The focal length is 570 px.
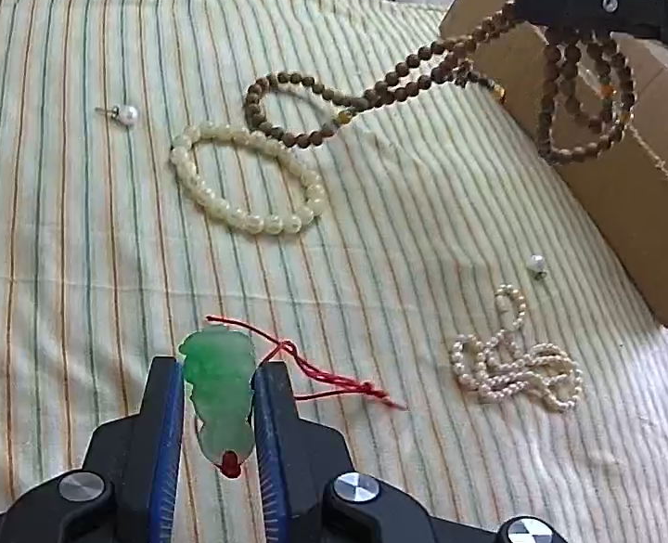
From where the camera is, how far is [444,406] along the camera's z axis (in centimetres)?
21.9

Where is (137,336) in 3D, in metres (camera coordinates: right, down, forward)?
(-0.064, 0.022, 0.181)

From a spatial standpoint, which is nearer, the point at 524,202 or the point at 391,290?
the point at 391,290

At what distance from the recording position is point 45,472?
14.6cm

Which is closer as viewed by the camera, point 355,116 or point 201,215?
point 201,215

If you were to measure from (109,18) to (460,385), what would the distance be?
24.2 centimetres

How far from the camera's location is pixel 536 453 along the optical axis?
22.7 cm

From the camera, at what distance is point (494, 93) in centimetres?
35.5

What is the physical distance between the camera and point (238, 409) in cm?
11.3

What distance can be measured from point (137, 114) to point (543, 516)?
0.798 ft

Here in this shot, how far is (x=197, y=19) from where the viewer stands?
28.1cm

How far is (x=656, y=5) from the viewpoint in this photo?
127mm

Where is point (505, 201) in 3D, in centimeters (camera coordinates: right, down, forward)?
(9.3, -3.6, 29.8)

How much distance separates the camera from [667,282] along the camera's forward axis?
29.7cm

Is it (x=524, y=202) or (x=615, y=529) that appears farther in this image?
(x=524, y=202)

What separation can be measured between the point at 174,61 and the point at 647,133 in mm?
384

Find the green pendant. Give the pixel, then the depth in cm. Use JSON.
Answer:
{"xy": [222, 401], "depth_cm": 11.3}

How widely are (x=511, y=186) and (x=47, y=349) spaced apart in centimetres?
25.0
